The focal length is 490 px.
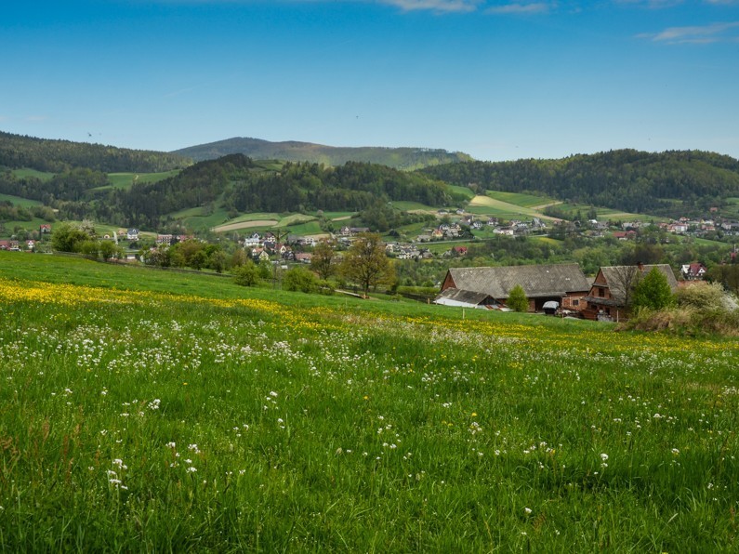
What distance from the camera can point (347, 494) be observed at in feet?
13.5

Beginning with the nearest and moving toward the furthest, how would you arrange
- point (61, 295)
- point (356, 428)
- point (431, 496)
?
point (431, 496) → point (356, 428) → point (61, 295)

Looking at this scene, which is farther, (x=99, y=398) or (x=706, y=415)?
(x=706, y=415)

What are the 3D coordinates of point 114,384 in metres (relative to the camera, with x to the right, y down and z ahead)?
(-3.56, 1.50, 6.74)

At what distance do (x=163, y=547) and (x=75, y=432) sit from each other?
1790mm

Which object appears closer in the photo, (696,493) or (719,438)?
(696,493)

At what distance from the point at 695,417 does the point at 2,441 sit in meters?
8.71

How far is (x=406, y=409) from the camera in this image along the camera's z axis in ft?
22.9

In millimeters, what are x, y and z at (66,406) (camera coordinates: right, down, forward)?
(-3385, 1450, 5372)

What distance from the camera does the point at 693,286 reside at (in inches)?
2440

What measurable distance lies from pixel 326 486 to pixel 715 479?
3950 mm

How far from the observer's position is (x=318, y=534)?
11.5 feet

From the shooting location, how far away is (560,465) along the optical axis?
5068 millimetres

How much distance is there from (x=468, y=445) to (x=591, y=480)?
4.17 feet

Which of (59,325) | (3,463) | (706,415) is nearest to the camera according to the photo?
(3,463)

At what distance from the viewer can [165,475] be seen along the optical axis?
3.93 metres

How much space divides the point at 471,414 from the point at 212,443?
3.63 metres

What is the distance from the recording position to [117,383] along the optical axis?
6.80m

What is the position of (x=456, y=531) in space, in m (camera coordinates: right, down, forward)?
(0.66, 1.94, 3.74)

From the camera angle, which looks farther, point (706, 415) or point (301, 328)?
point (301, 328)

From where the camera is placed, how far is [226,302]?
28.8 m

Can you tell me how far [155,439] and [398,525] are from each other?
2607 millimetres

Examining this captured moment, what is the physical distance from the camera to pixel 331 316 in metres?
23.3
